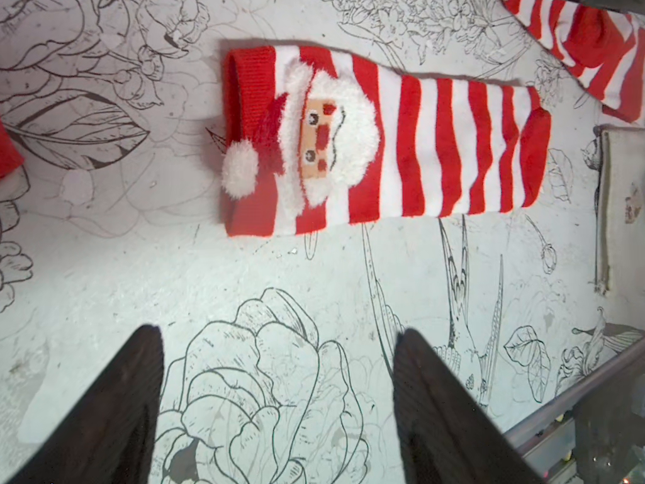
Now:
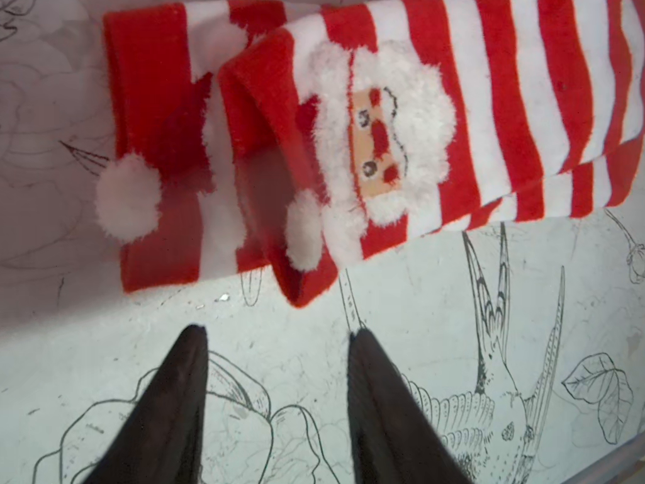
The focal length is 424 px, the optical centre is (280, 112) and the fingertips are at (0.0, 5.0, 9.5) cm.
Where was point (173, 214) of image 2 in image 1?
[262, 185]
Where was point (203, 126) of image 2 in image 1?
[279, 129]
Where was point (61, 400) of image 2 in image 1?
[189, 317]
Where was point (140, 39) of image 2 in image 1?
[251, 64]
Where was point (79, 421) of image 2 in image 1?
[199, 335]
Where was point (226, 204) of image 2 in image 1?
[291, 183]
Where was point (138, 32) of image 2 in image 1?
[250, 60]
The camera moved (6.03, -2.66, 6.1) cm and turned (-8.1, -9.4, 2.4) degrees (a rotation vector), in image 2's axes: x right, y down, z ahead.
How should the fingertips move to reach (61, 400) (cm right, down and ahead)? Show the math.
Same point in image 1: (189, 317)
Lens distortion: small
Without the rotation = (189, 317) rotated by (8.1, 9.4, -2.4) degrees = (270, 246)
Shift in x = 270 − 61 = 209 px
Pixels from centre = 270 − 280 = -10 px
Depth = (focal length × move right − pixels from centre × move ahead) ÷ shift = (424 × 6.03 − (-10) × 6.1) ÷ 209 = (2556.72 − (-61)) ÷ 209 = 2617.72 ÷ 209 = 12.5 cm
Right of the camera ≈ -6.4 cm
Down from the camera ≈ 8.0 cm
Offset = (right, down, depth) − fingertips = (-6.4, 8.0, 12.5) − (0.0, 5.0, 9.5) = (-6.4, 3.0, 3.0) cm
If I closed now, would that point be between the fingertips? no
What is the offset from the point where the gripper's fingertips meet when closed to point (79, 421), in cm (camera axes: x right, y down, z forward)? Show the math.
Same point in image 1: (199, 335)
Lens distortion: small
Without the rotation = (199, 335) rotated by (8.1, 9.4, -2.4) degrees = (280, 262)
Shift in x = 280 − 79 = 201 px
Pixels from centre = 280 − 280 = 0 px
Depth = (focal length × move right − pixels from centre × move ahead) ÷ shift = (424 × 6.03 − 0 × 6.1) ÷ 201 = (2556.72 − 0) ÷ 201 = 2556.72 ÷ 201 = 12.7 cm
Right of the camera ≈ -6.0 cm
Down from the camera ≈ 8.7 cm
Offset = (right, down, depth) − fingertips = (-6.0, 8.7, 12.7) − (0.0, 5.0, 9.5) = (-6.0, 3.7, 3.2) cm
If I closed now, would that point be between the fingertips? no
